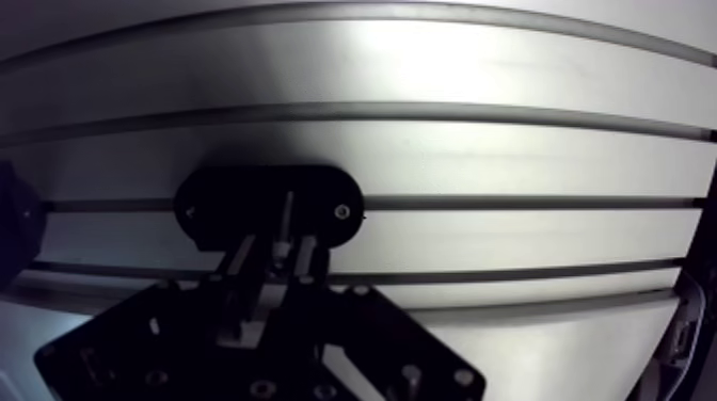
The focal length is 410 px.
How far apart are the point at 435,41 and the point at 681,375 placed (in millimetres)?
346

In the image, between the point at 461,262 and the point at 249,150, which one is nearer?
the point at 249,150

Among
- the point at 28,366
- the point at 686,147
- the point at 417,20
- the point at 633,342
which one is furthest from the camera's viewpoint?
the point at 28,366

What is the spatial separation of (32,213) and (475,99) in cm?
28.4

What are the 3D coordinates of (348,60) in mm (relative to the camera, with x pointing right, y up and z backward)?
(-3, 72, -184)

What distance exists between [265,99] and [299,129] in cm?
2.3

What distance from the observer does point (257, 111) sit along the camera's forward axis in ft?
0.660

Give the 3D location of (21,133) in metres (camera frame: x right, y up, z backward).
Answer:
(-0.221, 0.052, -0.202)

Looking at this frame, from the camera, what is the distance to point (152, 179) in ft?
0.696

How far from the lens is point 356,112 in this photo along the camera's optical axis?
20.1cm

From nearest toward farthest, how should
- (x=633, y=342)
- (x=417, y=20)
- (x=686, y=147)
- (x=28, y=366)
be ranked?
(x=417, y=20) → (x=686, y=147) → (x=633, y=342) → (x=28, y=366)

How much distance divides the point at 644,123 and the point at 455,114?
0.125 metres

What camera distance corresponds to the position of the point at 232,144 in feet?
0.668

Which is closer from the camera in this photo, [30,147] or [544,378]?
[30,147]

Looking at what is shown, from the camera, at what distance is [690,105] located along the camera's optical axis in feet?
0.606

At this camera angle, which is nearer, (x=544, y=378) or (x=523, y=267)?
(x=523, y=267)

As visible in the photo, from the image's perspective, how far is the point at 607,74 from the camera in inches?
7.15

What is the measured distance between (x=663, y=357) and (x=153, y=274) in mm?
410

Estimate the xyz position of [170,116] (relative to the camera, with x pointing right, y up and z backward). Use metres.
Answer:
(-0.100, 0.052, -0.202)

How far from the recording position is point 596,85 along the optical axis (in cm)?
18.5

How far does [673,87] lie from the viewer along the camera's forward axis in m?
0.181

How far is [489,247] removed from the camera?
0.230 metres

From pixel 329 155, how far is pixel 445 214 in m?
0.071
